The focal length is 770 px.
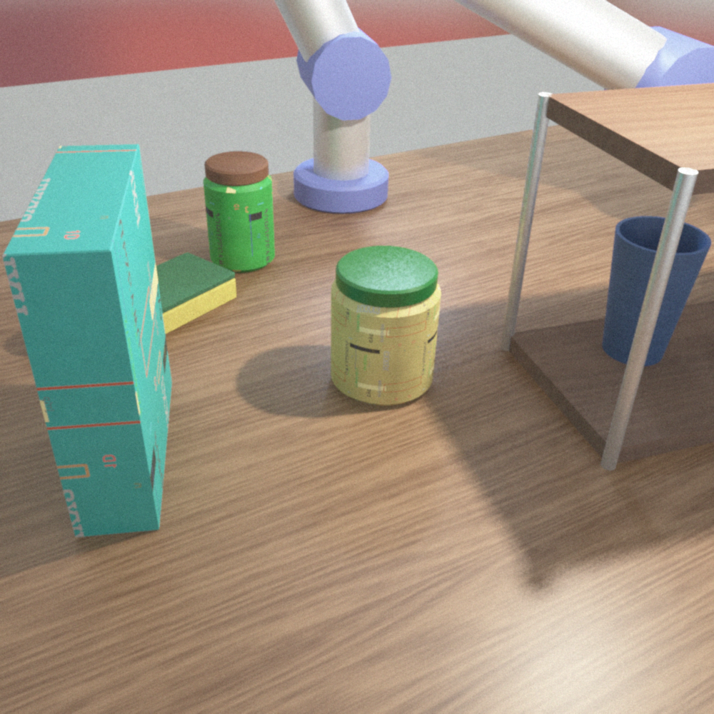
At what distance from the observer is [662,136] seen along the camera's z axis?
0.498m

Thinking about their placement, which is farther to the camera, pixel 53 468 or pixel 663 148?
pixel 53 468

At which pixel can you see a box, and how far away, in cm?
(96, 335), 42.0 cm

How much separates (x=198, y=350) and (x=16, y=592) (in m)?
0.275

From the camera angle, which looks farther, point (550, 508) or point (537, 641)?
point (550, 508)

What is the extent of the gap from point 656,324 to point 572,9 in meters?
0.346

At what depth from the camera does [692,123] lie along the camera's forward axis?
20.53 inches

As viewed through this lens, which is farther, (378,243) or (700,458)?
(378,243)

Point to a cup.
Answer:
[635, 280]

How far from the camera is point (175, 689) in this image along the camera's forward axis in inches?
16.26

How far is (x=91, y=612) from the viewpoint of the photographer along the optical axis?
0.452m

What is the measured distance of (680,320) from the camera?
28.32 inches

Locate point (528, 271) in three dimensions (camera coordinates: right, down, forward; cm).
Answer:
(18.5, -9.2, 82.8)

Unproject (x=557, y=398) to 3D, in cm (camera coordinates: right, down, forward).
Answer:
(16.4, 3.4, 62.6)

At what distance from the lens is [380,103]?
2.906ft

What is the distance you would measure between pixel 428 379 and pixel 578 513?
6.48 inches

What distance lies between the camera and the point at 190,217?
3.041ft

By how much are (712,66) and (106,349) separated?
0.656 metres

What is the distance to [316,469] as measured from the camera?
22.05 inches
